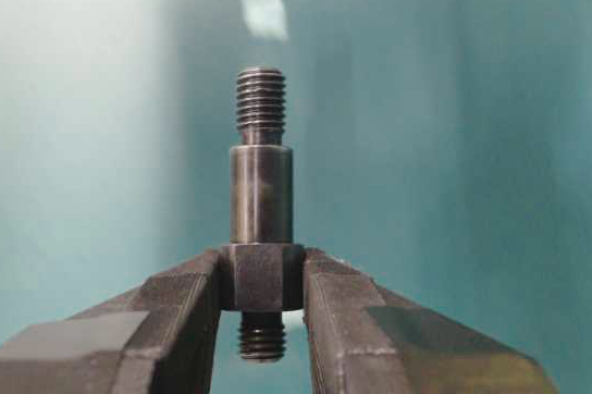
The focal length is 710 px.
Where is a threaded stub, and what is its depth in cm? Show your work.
Position in the image: (258, 84)
Endpoints: (260, 68), (260, 130)
Span in the image = 130 - 68 = 62 px
Actual span ≈ 1.3 cm
Distance = focal length · actual span / span in the image = 710 · 1.3 / 62 = 14.9 cm
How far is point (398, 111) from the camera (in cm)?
22.1
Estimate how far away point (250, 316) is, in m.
0.157
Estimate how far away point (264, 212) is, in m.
0.156
